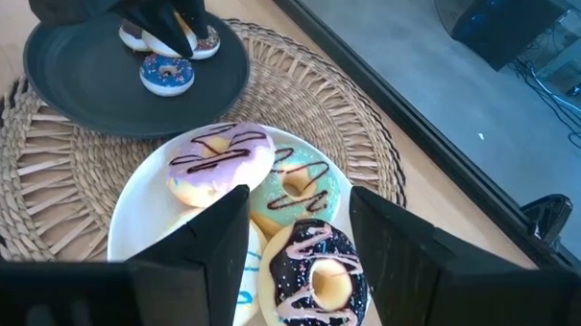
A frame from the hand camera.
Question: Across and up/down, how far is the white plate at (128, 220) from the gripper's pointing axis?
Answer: 11.0 cm to the left and 6.1 cm down

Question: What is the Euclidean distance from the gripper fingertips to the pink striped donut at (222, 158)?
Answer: 11.2 cm

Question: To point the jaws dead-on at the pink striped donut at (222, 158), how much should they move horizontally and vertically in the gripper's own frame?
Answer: 4.5 cm to the left and 2.2 cm down

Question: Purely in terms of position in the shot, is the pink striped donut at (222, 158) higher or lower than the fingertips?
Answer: higher

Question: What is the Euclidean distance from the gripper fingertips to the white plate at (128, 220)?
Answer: 15.2 cm

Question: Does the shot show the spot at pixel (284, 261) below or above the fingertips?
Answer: below

